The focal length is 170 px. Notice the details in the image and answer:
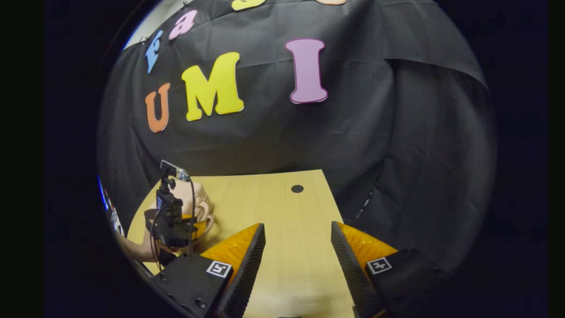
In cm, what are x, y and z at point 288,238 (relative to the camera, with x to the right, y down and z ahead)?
(1.8, 31.3, 54.2)

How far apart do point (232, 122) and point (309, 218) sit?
1.926 ft

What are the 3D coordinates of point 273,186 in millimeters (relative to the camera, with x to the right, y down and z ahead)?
(-42, 148, 818)

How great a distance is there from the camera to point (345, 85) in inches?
27.14

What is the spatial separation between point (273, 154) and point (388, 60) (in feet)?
2.688

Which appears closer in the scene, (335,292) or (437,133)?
(335,292)

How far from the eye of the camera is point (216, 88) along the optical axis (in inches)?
27.16

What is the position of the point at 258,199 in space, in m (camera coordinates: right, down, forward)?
(-0.110, 0.201, 0.745)

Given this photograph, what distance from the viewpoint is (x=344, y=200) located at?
101.5 cm

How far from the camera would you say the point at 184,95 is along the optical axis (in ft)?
2.337

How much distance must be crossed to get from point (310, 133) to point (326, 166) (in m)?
0.224

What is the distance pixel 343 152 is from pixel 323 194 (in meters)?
0.282

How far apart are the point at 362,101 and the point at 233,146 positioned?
0.682 metres

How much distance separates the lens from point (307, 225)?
58.5cm

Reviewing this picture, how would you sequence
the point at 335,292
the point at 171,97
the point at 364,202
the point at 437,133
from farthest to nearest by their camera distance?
the point at 364,202, the point at 171,97, the point at 437,133, the point at 335,292

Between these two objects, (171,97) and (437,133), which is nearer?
(437,133)

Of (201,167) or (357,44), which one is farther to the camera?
(201,167)

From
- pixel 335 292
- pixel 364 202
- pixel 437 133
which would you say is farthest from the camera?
pixel 364 202

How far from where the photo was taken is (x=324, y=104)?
2.404 ft

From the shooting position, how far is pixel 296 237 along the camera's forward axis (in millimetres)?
540

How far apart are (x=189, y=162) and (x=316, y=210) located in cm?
73.5

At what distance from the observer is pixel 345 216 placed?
1.096m

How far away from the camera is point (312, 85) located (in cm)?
67.9
